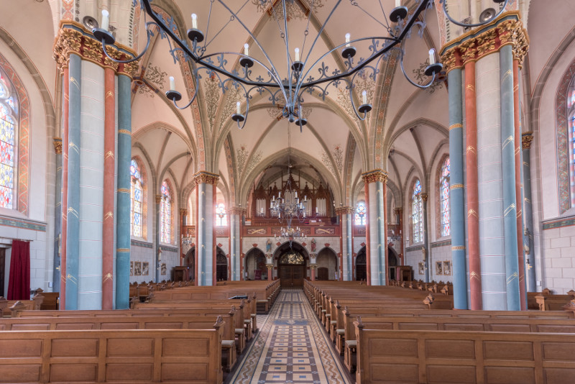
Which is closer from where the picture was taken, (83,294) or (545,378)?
(545,378)

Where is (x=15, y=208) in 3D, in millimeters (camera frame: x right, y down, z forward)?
(-8909, 530, 12766)

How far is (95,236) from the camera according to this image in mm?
7398

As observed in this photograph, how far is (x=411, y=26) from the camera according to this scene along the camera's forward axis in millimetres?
5605

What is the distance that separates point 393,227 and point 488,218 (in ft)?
79.5

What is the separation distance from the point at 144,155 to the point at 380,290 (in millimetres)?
16196

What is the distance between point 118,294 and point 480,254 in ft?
23.3

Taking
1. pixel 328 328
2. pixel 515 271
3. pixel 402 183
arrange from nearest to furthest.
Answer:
pixel 515 271 < pixel 328 328 < pixel 402 183

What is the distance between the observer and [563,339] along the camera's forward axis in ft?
13.4

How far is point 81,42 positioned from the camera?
7566mm

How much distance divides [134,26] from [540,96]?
42.5 feet

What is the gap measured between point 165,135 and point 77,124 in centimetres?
1613

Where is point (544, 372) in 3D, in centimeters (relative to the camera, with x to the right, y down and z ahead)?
(271, 191, 411)

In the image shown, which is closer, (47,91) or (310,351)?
(310,351)

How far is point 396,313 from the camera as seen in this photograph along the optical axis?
291 inches

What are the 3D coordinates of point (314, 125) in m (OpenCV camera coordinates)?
(1.63, -4.03, 23.61)

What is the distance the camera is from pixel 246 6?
1405 centimetres

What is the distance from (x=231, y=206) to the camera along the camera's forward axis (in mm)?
27062

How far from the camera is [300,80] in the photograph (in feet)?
22.2

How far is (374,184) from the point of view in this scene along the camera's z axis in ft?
57.6

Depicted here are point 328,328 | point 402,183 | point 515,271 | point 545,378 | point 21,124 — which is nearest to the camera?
point 545,378

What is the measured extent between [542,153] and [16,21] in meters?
17.7

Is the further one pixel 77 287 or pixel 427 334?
pixel 77 287
